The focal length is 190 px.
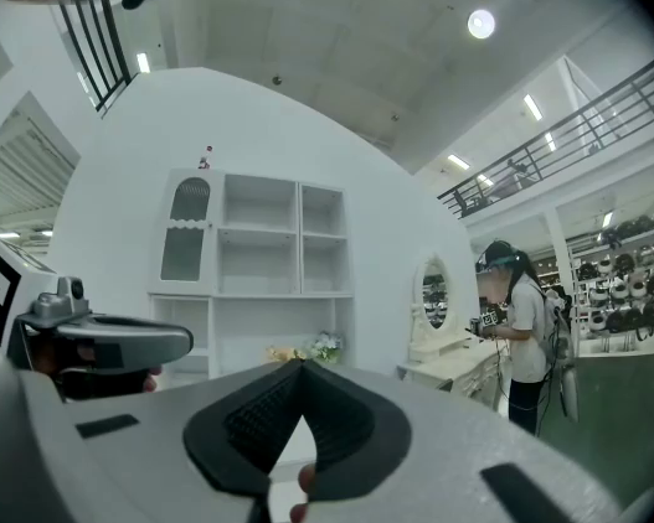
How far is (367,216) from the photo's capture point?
57.37 inches

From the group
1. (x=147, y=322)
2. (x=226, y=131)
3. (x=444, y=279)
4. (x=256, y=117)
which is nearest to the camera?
(x=147, y=322)

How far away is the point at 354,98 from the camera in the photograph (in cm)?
383.5

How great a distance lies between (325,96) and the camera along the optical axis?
12.158ft

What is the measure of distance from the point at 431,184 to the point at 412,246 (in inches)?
186.73

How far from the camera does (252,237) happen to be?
934 millimetres

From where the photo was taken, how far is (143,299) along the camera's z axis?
697 millimetres

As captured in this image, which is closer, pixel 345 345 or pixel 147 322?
pixel 147 322

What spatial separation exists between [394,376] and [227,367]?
45.71 inches

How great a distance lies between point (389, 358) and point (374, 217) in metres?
1.084

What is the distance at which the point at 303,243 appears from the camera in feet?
3.552

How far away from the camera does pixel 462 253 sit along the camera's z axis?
198.3 centimetres

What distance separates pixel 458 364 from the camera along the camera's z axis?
1086 millimetres

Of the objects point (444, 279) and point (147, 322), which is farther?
point (444, 279)

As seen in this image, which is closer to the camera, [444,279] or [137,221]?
[137,221]

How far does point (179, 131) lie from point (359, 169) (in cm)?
147.1

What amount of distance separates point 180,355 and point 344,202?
1.102 metres

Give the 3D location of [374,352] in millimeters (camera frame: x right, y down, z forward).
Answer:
(338, 629, 1221)

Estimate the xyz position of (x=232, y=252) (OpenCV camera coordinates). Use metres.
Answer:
(-0.548, -0.058, 1.009)

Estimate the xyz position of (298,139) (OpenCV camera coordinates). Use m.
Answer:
(-0.212, -1.005, 1.378)

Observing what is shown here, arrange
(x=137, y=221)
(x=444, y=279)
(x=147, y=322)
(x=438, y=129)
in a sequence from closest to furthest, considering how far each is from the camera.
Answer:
(x=147, y=322), (x=137, y=221), (x=444, y=279), (x=438, y=129)

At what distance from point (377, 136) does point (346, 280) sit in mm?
5648

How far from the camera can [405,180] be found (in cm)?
182.5
